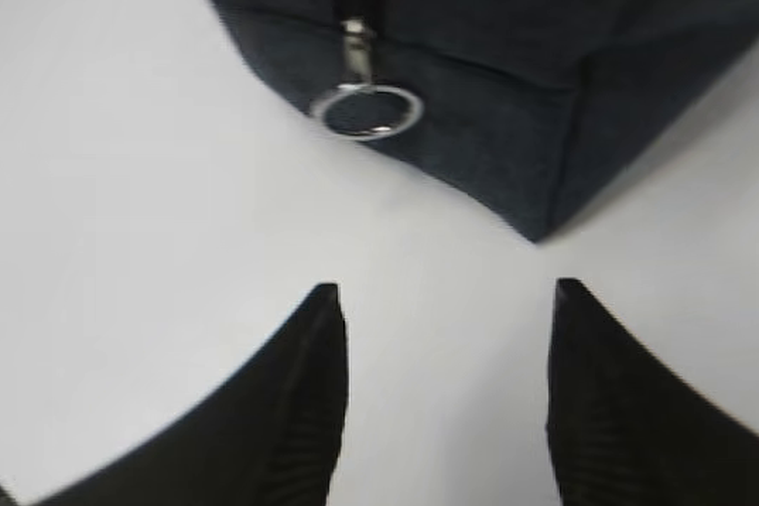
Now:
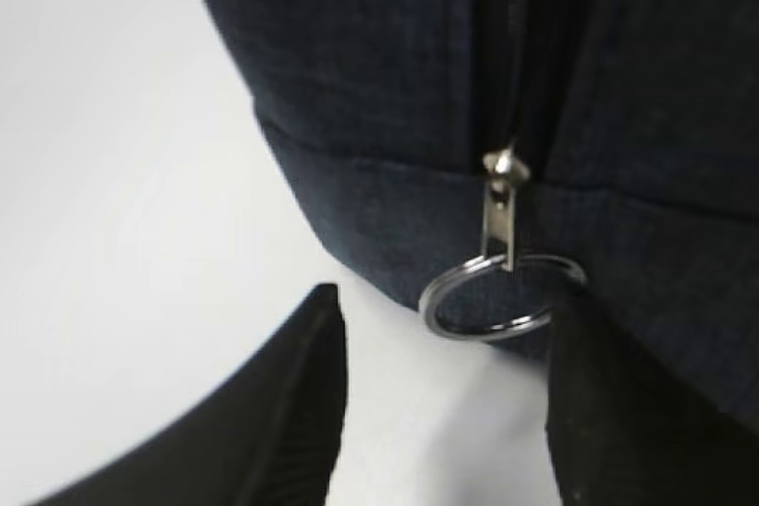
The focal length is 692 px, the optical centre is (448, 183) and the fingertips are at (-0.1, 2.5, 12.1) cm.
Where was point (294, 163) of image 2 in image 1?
[226, 15]
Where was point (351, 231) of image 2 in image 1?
[268, 63]
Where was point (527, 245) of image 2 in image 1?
[379, 78]
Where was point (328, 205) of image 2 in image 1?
[252, 46]
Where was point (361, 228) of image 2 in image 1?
[274, 62]
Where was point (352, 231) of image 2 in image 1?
[269, 63]
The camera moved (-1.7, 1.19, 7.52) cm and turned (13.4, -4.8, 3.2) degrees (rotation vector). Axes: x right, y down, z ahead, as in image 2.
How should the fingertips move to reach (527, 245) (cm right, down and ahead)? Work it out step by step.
Match in image 1: (379, 78)
Lens distortion: small
With the camera's turn undone = (379, 78) rotated by (-13.4, 4.8, -3.2) degrees = (437, 243)
Disparity in x = 437 − 527 = -90 px
Pixels from centre = 437 − 448 = -11 px
Depth = (focal length × move right − pixels from centre × move ahead) / disparity = (692 × (-1.7) − (-11) × 7.52) / (-90) = (-1176.4 − (-82.72)) / (-90) = -1093.68 / (-90) = 12.2 cm
Right of the camera = (x − centre x) × depth / focal length = (527 − 448) × 12.2 / 692 = 1.4 cm
Down from the camera = (y − centre y) × depth / focal length = (245 − 183) × 12.2 / 692 = 1.1 cm
From the fingertips = (right, down, depth) − fingertips = (1.4, 1.1, 12.2) − (-0.1, 2.5, 12.1) = (1.5, -1.4, 0.1) cm
If I closed now, would that point be between the fingertips? maybe
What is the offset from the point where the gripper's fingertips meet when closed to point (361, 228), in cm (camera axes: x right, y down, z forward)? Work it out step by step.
Match in image 1: (274, 62)
Lens distortion: small
With the camera's turn undone = (274, 62) rotated by (-13.4, 4.8, -3.2) degrees = (335, 234)
Disparity in x = 335 − 361 = -26 px
Pixels from centre = 335 − 448 = -113 px
Depth = (focal length × move right − pixels from centre × move ahead) / disparity = (692 × (-1.7) − (-113) × 7.52) / (-26) = (-1176.4 − (-849.76)) / (-26) = -326.64 / (-26) = 12.6 cm
Right of the camera = (x − centre x) × depth / focal length = (361 − 448) × 12.6 / 692 = -1.6 cm
Down from the camera = (y − centre y) × depth / focal length = (228 − 183) × 12.6 / 692 = 0.8 cm
From the fingertips = (right, down, depth) − fingertips = (-1.6, 0.8, 12.6) − (-0.1, 2.5, 12.1) = (-1.5, -1.7, 0.5) cm
If I closed now, would that point be between the fingertips? maybe
